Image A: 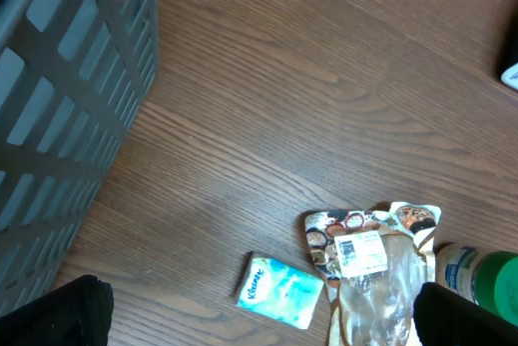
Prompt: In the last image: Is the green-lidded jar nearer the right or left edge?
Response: right

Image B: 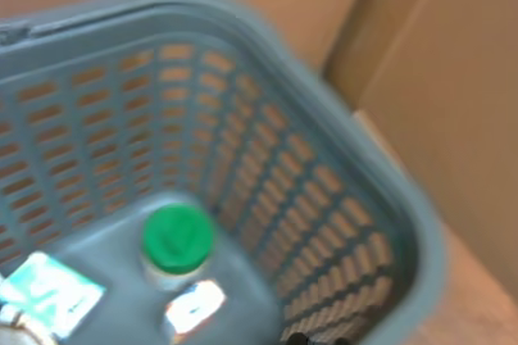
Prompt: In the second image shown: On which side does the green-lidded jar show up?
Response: left

